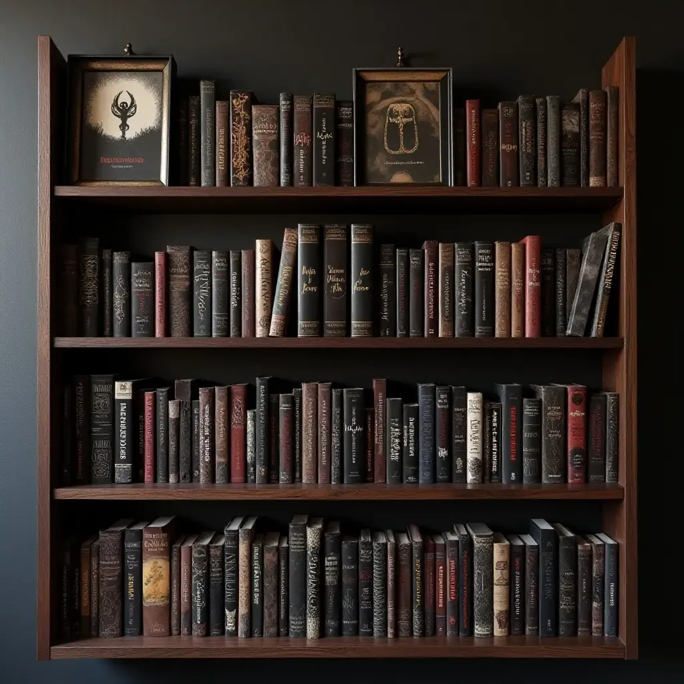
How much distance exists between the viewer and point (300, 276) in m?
1.59

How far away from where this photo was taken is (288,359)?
1809 millimetres

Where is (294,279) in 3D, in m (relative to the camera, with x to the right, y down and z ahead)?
(-0.12, -0.15, 1.62)

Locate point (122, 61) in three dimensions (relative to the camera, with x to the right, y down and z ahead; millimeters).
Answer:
(-553, -708, 1649)

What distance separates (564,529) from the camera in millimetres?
1708

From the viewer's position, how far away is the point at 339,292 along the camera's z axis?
160cm

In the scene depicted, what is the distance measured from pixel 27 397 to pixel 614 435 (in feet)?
5.15

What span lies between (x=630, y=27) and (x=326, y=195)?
1006mm

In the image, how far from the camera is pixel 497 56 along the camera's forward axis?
180cm

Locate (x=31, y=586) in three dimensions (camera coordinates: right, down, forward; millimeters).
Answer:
(-870, 683, 1830)

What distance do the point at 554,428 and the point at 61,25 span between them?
1.72 m

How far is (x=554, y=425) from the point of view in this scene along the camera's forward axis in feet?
5.32

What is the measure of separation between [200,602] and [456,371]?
0.89 m

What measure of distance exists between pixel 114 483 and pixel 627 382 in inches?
50.4

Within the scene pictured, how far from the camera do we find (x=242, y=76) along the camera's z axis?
180 cm

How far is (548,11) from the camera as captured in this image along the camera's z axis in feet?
5.93

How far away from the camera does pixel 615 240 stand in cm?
157

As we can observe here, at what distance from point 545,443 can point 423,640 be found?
0.57 meters
